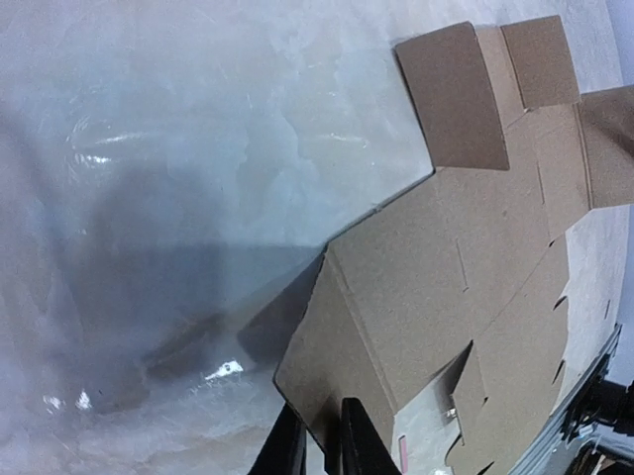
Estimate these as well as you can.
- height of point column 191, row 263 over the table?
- 0.0 cm
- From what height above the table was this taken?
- 10.6 cm
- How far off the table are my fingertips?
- 3.2 cm
